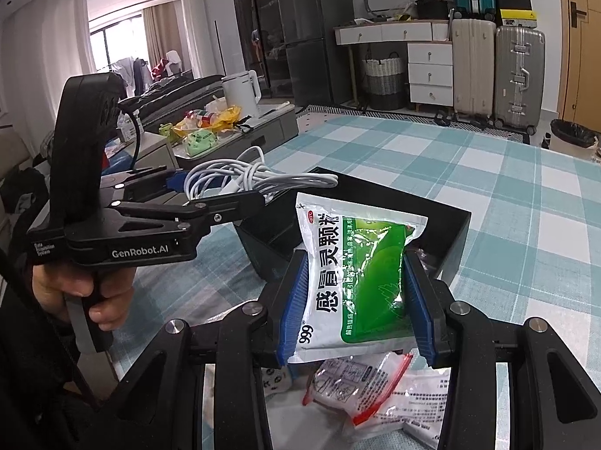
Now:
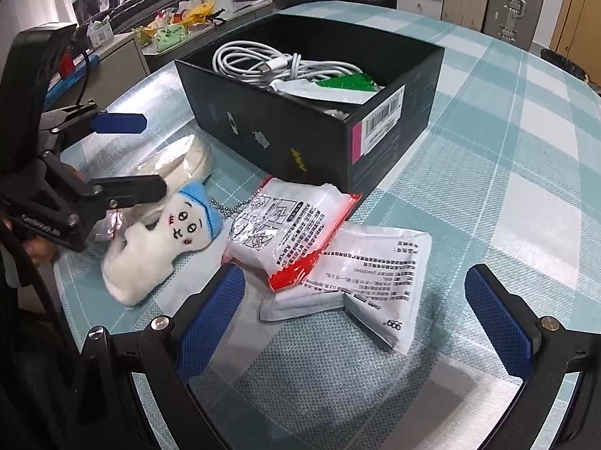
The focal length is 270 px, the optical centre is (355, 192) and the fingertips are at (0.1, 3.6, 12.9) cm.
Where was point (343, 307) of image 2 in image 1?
[402, 428]
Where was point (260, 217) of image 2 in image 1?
[337, 375]
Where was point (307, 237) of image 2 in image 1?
[377, 390]
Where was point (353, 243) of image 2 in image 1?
[408, 384]
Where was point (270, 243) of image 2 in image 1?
[351, 397]
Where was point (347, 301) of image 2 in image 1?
[406, 426]
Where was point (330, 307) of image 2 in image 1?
[393, 429]
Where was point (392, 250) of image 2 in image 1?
[437, 387]
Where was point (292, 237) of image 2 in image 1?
[367, 392]
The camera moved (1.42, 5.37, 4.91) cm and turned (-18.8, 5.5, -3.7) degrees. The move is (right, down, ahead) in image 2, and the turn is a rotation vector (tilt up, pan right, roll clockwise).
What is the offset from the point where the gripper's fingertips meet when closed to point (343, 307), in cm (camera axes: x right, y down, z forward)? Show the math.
Same point in image 1: (402, 428)
Lens distortion: too large to triangulate
Depth ≈ 12.3 cm
Right of the camera ≈ -0.6 cm
Down from the camera ≈ 5.6 cm
Offset = (right, down, depth) - fingertips = (-0.6, 5.6, 12.3) - (0.1, 3.6, 12.9) = (-0.7, 2.0, -0.6) cm
Between the fingers? maybe
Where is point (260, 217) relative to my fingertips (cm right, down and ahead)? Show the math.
Same point in image 1: (337, 375)
Lens distortion: too large to triangulate
Depth ≈ 13.0 cm
Right of the camera ≈ -4.8 cm
Down from the camera ≈ 1.3 cm
Offset = (right, down, depth) - fingertips = (-4.8, 1.3, 13.0) - (0.1, 3.6, 12.9) = (-4.9, -2.3, 0.1) cm
Between the fingers? no
